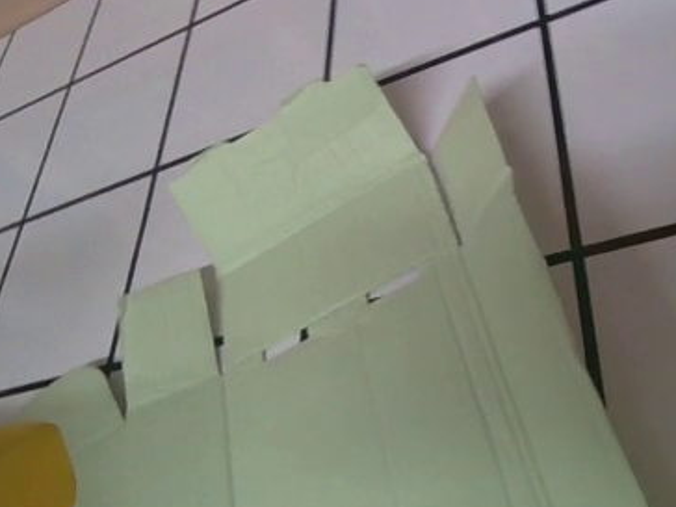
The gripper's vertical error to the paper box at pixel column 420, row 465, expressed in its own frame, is 9 centimeters down.
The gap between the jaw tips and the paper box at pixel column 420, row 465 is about 13 centimeters.
